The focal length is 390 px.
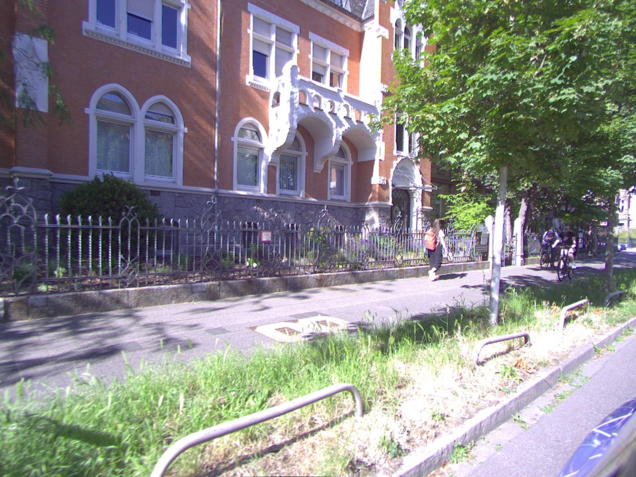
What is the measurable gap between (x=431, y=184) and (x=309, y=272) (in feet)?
46.1

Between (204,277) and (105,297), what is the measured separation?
75.5 inches

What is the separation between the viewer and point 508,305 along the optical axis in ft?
24.3

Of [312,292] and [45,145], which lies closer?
[312,292]

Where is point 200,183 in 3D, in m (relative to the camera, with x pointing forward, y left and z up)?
(13.24, 4.02, 1.83)

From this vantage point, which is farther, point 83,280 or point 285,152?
point 285,152

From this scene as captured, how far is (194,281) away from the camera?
6.88 metres

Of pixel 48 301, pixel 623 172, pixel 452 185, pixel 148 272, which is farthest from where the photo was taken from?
pixel 452 185

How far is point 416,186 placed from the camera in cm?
1920

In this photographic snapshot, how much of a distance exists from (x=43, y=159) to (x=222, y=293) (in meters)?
6.33

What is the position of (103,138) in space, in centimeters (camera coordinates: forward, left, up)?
(1150, 650, 293)

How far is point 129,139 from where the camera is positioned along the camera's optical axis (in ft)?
38.3

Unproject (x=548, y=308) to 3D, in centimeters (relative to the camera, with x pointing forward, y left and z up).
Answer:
(695, -386, -113)

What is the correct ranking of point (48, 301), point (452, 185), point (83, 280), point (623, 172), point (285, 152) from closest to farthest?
point (48, 301) < point (83, 280) < point (623, 172) < point (285, 152) < point (452, 185)

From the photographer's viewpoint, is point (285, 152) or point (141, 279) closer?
point (141, 279)

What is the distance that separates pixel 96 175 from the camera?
10.9m

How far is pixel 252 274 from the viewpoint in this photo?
324 inches

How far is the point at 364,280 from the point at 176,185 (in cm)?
682

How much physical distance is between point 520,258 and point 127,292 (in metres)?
16.0

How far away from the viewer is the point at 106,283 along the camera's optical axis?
6373mm

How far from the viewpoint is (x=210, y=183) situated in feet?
44.2

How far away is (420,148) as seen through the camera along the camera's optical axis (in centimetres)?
704

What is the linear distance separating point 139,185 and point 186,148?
131 inches
